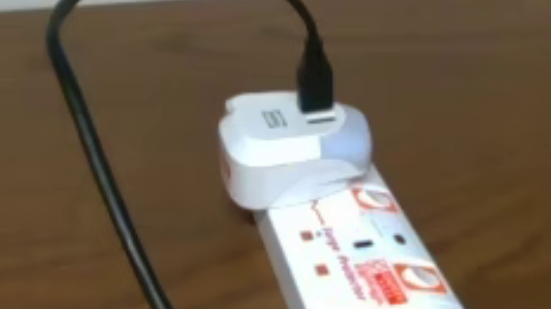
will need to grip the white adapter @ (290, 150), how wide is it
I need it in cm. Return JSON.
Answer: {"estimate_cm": 6.8}
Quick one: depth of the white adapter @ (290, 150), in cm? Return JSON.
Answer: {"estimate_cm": 34.9}
